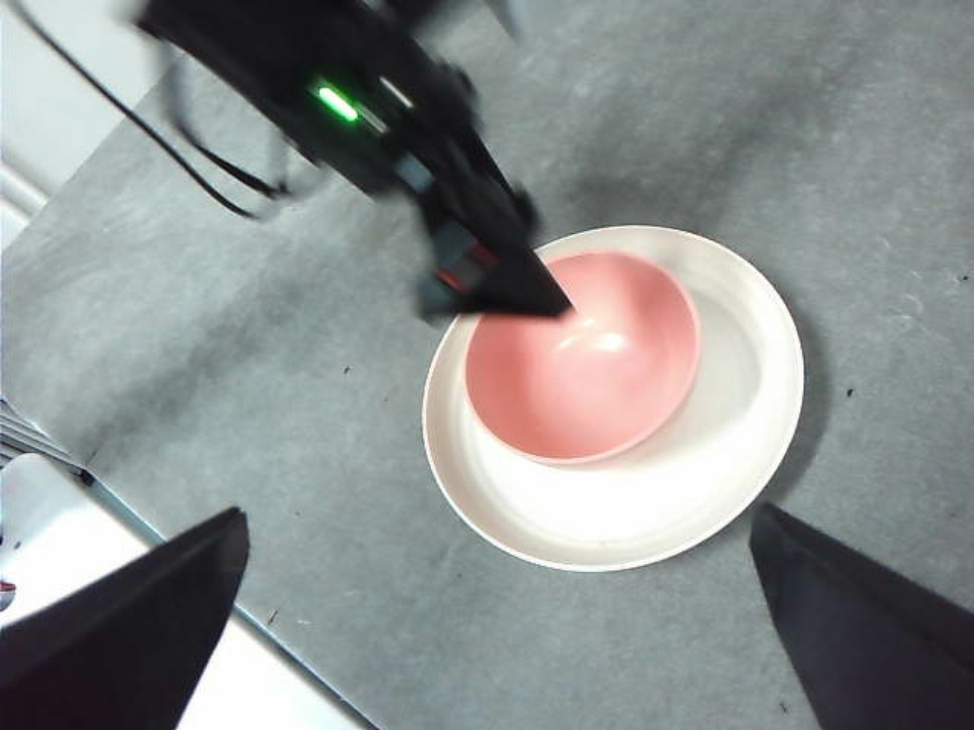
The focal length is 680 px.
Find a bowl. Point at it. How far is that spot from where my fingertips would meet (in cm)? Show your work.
Where the fingertips would meet: pixel (504, 527), depth ≈ 12.3 cm
Bowl: pixel (576, 387), depth ≈ 38.6 cm
Forward = object depth - fingertip depth = 38.6 - 12.3 = 26.3 cm
Right of the fingertips ≈ 4.2 cm
Down from the fingertips ≈ -1.6 cm
Total distance = sqrt(forward^2 + right^2 + down^2) = sqrt(26.3^2 + 4.2^2 + (-1.6)^2) = 26.7 cm
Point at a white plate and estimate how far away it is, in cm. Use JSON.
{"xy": [636, 508], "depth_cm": 34.2}
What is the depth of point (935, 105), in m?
0.397
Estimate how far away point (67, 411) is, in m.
0.545
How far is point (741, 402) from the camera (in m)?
0.352
